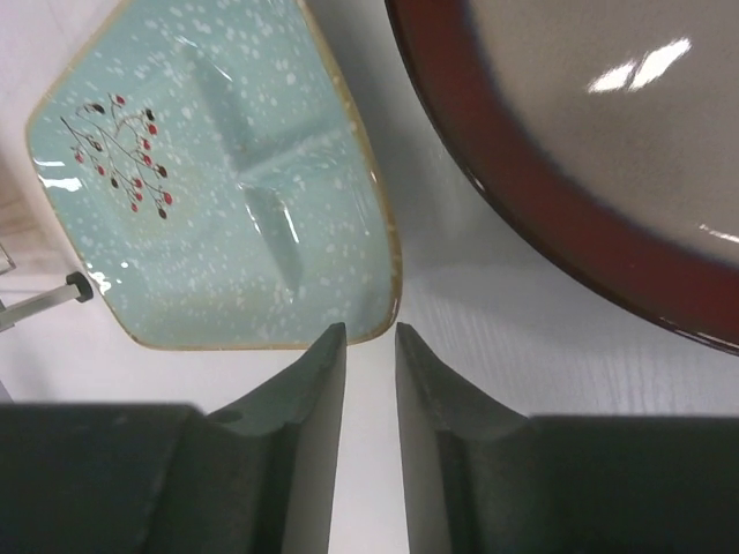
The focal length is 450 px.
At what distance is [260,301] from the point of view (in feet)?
0.646

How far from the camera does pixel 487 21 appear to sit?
10.5 cm

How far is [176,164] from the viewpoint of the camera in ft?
0.626

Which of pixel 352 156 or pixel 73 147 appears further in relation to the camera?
pixel 73 147

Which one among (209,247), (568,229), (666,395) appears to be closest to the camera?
(568,229)

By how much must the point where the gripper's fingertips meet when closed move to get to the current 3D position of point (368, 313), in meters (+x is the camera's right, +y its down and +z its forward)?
(0.001, -0.007, 0.013)

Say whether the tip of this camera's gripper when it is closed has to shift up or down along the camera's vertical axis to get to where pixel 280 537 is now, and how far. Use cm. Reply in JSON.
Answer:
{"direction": "down", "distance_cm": 1.9}

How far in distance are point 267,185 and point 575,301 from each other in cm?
11.3

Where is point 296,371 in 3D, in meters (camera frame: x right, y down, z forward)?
(-0.017, 0.020, 0.100)

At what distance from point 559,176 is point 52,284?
39.9 cm

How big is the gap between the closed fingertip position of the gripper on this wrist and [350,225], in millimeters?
38

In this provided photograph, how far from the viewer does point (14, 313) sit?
0.302 m

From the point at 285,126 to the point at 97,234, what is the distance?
0.157m

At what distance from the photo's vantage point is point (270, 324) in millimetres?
197

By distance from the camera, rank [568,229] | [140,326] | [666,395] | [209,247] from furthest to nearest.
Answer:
[140,326]
[209,247]
[666,395]
[568,229]

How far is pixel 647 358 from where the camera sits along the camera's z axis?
0.419ft

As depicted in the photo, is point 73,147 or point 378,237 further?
point 73,147

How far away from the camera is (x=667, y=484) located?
30mm

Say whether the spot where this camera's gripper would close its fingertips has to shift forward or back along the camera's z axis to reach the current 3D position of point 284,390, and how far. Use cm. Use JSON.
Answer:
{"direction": "back", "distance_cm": 6.1}

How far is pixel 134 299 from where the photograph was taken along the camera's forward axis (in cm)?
25.3

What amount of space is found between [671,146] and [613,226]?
0.020 meters

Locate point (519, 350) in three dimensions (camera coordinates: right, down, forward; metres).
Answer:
(0.049, 0.022, 0.150)

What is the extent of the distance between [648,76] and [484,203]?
0.167ft

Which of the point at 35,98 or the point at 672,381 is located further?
the point at 35,98

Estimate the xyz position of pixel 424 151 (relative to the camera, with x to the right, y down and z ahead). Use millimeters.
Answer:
(16, -40, 137)

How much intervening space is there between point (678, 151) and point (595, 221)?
0.022 m

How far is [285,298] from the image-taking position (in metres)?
0.187
